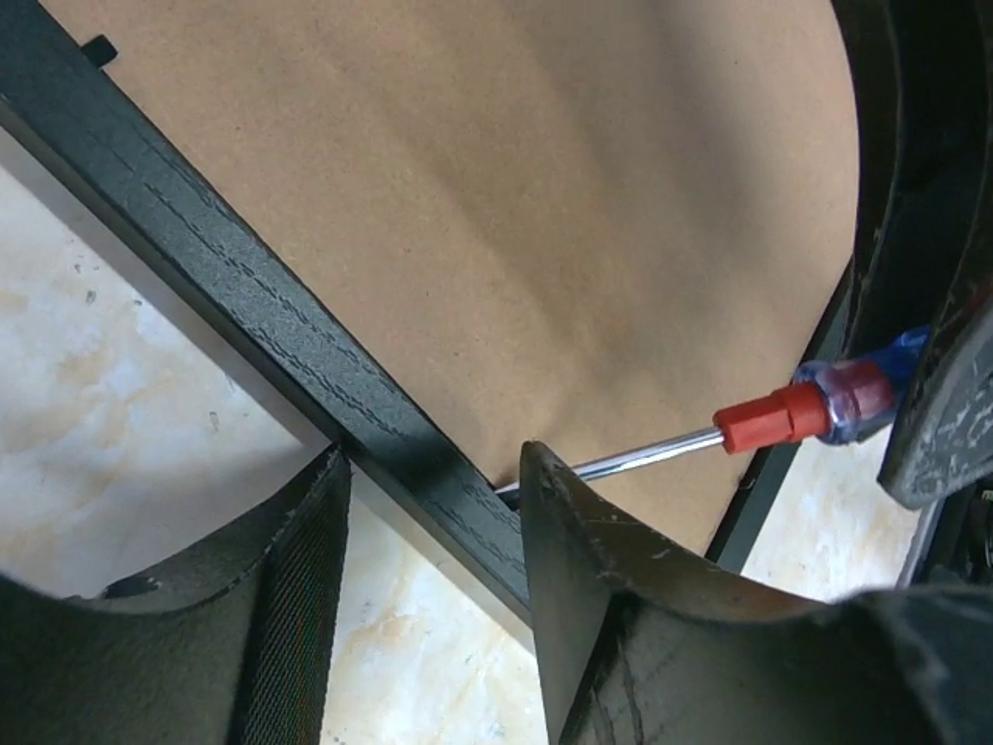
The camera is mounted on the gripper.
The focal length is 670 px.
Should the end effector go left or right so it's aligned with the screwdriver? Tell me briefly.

Relative to the gripper, the screwdriver is on the right.

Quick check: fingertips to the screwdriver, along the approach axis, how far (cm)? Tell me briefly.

Along the tool axis, the screwdriver sits beyond the tool tip by 1.2 cm.

